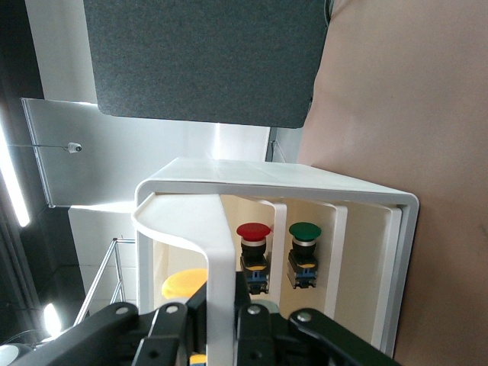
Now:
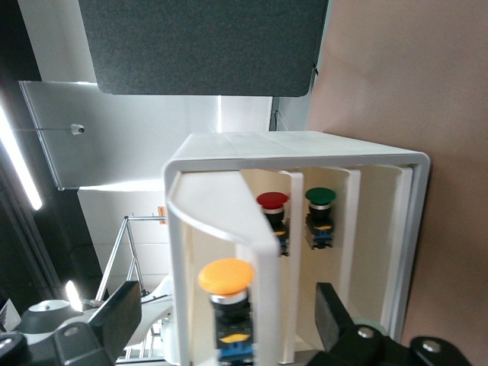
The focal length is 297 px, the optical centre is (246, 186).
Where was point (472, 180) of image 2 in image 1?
[460, 225]
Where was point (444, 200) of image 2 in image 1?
[432, 244]
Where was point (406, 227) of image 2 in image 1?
[393, 270]
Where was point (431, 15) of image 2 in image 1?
[418, 59]
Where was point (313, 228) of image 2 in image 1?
[296, 265]
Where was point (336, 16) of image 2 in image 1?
[330, 54]
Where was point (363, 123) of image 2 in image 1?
[353, 159]
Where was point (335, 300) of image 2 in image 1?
on the gripper
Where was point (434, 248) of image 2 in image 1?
[422, 295]
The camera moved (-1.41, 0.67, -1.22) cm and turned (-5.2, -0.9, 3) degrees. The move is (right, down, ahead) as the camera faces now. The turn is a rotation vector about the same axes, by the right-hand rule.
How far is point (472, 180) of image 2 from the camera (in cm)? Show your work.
In image 1: (460, 225)
Lens distortion: small
With the camera's turn undone = (460, 225) rotated by (5.2, 0.9, -3) degrees = (467, 187)
Parallax in y = 187 - 180 = 7 px, too small to triangulate
Estimated depth ≈ 27.8 cm
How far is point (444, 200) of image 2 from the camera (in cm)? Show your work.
In image 1: (432, 244)
Lens distortion: small
With the camera's turn undone = (432, 244) rotated by (5.2, 0.9, -3) degrees = (438, 207)
Parallax in y = 207 - 200 = 7 px, too small to triangulate
Estimated depth ≈ 31.1 cm
